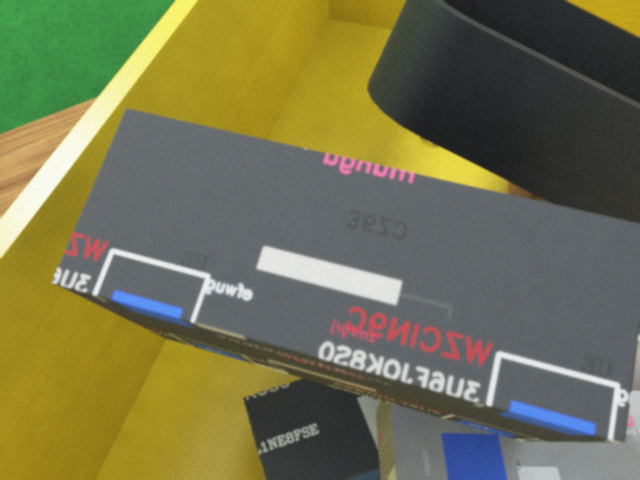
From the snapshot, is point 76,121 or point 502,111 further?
point 76,121

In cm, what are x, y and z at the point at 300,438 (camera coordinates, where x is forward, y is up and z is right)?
(28.6, -9.5, -0.9)

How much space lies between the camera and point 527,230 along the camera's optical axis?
0.173 m

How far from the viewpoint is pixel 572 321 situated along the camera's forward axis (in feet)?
0.538

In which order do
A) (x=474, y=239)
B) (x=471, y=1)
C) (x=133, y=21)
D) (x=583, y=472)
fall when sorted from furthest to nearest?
(x=133, y=21) → (x=471, y=1) → (x=583, y=472) → (x=474, y=239)

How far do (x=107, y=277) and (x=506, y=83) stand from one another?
7.08 inches

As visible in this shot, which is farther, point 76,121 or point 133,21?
point 133,21

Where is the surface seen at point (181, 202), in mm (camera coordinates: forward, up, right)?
(184, 12, -42)

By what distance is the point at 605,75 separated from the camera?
0.407 metres

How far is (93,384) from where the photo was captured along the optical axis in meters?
0.304

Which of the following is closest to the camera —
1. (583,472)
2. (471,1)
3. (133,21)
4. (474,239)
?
(474,239)

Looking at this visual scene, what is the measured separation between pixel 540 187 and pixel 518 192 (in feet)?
0.562

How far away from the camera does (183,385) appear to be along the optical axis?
36.4cm

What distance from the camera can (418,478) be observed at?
0.790 ft

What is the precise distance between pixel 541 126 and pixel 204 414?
9.52 inches

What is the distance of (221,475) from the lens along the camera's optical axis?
33.2cm

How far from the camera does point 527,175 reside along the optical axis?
27.4 cm

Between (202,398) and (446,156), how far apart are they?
266 millimetres

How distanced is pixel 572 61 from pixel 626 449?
263 millimetres

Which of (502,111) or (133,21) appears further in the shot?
(133,21)

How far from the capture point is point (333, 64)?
55.5 centimetres

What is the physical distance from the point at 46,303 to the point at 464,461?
0.607ft

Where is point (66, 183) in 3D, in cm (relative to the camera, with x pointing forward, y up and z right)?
(24.4, 2.3, -10.3)
